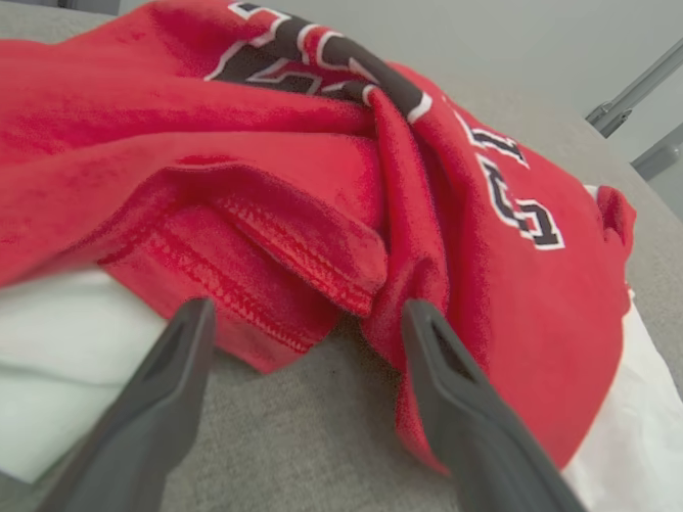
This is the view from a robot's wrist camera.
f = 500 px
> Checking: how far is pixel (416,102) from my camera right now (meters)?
0.143 meters
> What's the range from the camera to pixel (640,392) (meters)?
0.225 meters
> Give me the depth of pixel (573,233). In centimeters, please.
18.4 centimeters
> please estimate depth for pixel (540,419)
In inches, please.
5.4 inches
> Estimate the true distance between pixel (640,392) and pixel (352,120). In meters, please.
0.182 meters
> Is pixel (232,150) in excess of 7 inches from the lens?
No
